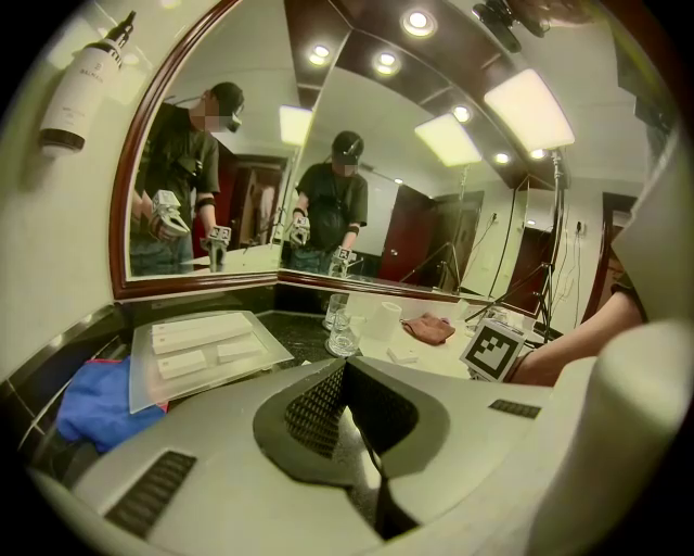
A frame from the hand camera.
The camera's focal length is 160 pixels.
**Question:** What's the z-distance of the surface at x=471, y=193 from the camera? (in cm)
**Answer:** Estimated at 152.5 cm.

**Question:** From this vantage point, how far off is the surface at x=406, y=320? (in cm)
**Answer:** It's about 62.4 cm away.

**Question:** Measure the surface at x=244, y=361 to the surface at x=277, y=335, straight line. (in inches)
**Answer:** 6.1 in

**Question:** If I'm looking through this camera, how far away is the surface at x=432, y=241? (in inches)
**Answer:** That's 86.9 in.

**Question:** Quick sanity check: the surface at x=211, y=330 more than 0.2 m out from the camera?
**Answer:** yes

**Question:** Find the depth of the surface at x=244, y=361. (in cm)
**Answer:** Maybe 22.5 cm.

